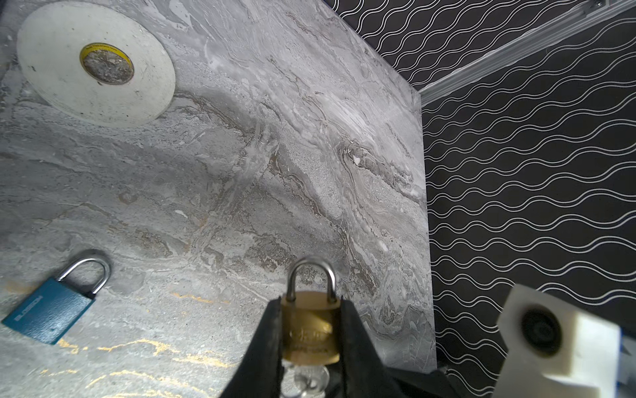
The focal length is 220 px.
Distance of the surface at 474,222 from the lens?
562 millimetres, roughly.

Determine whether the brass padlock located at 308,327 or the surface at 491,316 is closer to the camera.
Should be the brass padlock located at 308,327.

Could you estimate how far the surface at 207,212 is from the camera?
Around 271 millimetres.

